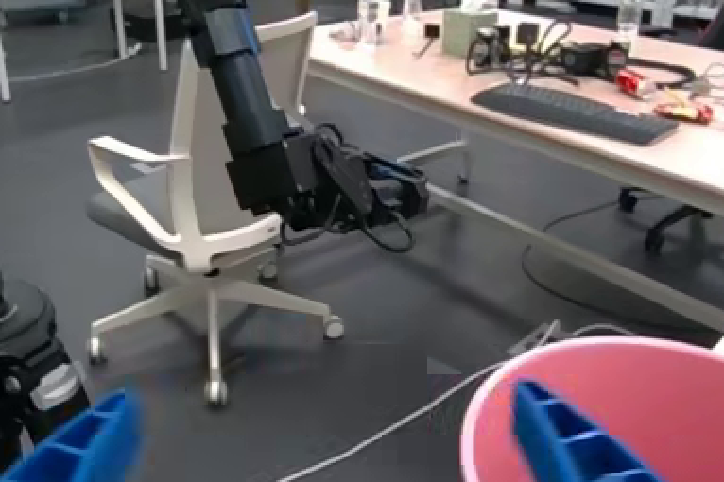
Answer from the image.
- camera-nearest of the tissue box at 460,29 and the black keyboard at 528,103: The black keyboard
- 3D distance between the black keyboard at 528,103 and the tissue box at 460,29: 0.56 meters
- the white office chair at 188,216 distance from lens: 1.74 meters
